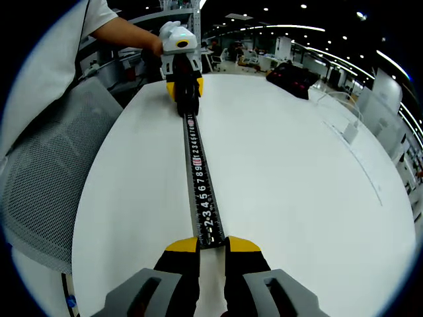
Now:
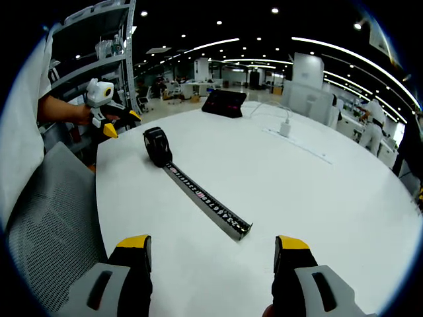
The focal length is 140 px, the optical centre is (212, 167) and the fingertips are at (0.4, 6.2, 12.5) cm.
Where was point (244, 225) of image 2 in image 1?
[218, 235]
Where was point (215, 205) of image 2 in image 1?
[204, 183]
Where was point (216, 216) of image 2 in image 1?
[194, 198]
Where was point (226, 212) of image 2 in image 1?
[209, 201]
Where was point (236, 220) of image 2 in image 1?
[214, 220]
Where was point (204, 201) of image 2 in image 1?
[195, 171]
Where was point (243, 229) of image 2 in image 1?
[213, 239]
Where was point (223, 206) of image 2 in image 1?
[212, 191]
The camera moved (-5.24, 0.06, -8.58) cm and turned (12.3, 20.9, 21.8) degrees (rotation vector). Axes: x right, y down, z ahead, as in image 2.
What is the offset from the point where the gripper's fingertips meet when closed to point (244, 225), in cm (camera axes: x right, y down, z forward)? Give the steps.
Same point in image 1: (218, 235)
Lens distortion: small
Without the rotation = (218, 235) rotated by (-12.3, -20.9, -21.8) degrees = (200, 280)
Shift in y = 280 - 225 = 55 px
Pixels from centre = 280 - 167 = 113 px
Depth = (focal length × move down - pixels from centre × move ahead) / shift = (140 × 0.06 - 113 × (-8.58)) / 55 = (8.4 - (-969.54)) / 55 = 977.94 / 55 = 17.8 cm
Right of the camera ≈ 4.3 cm
Down from the camera ≈ 8.0 cm
Offset = (right, down, depth) - fingertips = (4.3, 8.0, 17.8) - (0.4, 6.2, 12.5) = (3.9, 1.8, 5.3) cm
Is that point where the fingertips would close? no
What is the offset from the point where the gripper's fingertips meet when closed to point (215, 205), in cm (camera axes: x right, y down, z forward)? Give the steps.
Same point in image 1: (204, 183)
Lens distortion: small
Without the rotation = (204, 183) rotated by (-12.3, -20.9, -21.8) degrees = (162, 230)
Shift in x = 162 - 215 = -53 px
Pixels from centre = 162 - 212 = -50 px
Depth = (focal length × move right - pixels from centre × move ahead) / shift = (140 × (-5.24) - (-50) × (-8.58)) / (-53) = (-733.6 - 429) / (-53) = -1162.6 / (-53) = 21.9 cm
Right of the camera ≈ 0.3 cm
Down from the camera ≈ 6.0 cm
Offset = (right, down, depth) - fingertips = (0.3, 6.0, 21.9) - (0.4, 6.2, 12.5) = (-0.1, -0.2, 9.4) cm
Is that point where the fingertips would close? no
